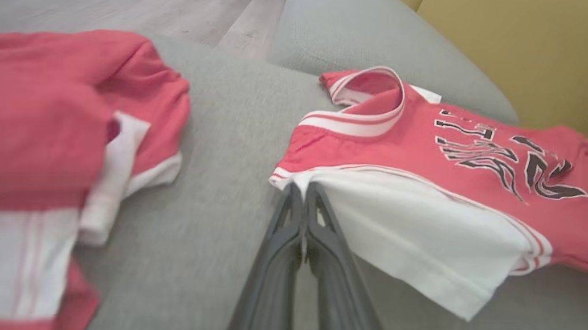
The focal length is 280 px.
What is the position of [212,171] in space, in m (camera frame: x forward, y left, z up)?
(0.180, 0.052, -0.004)

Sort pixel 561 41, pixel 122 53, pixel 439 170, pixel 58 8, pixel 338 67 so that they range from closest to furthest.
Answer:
1. pixel 122 53
2. pixel 439 170
3. pixel 338 67
4. pixel 561 41
5. pixel 58 8

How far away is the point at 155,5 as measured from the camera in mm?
1358

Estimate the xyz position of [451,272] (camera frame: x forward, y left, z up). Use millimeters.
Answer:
(116, -68, -46)

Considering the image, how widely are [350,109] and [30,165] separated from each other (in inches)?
8.29

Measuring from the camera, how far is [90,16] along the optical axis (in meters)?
1.10

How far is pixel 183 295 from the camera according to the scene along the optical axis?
0.12 meters

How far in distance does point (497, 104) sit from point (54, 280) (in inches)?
29.01

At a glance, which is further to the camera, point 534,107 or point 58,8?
point 58,8

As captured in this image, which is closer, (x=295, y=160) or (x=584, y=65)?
(x=295, y=160)

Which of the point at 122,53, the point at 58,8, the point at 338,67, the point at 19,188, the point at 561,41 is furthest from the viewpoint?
the point at 58,8

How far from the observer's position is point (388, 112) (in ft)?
0.79

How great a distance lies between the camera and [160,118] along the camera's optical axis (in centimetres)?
17.1

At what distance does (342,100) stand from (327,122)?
84 millimetres

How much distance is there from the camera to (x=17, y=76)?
11.8 cm

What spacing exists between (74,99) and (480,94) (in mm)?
682

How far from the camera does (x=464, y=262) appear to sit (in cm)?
11.4

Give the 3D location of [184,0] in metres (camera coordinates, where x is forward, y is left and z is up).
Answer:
(1.522, 0.599, 0.904)

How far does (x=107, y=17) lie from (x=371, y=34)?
1.12 m

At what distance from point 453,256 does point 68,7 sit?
5.080 feet

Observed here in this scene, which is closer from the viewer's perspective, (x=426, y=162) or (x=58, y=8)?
(x=426, y=162)

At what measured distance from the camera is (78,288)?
4.25 inches

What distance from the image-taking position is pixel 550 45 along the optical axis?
610 mm
